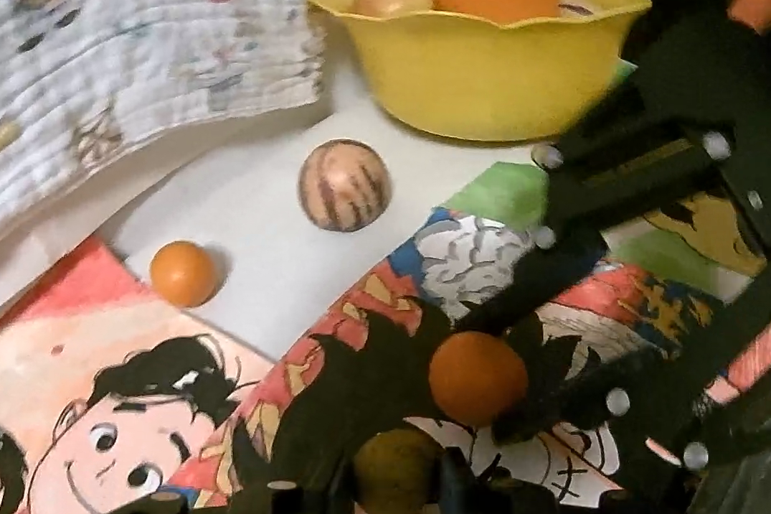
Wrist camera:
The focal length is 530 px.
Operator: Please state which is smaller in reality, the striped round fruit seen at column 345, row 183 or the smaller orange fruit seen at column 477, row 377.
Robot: smaller orange fruit
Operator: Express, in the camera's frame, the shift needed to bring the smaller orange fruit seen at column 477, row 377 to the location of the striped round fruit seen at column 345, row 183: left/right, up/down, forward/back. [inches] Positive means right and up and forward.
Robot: -2.0, 3.5, 3.6
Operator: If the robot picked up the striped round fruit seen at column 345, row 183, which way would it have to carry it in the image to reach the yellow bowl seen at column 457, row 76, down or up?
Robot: up
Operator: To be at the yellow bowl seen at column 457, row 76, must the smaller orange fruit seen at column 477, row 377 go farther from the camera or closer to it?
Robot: farther
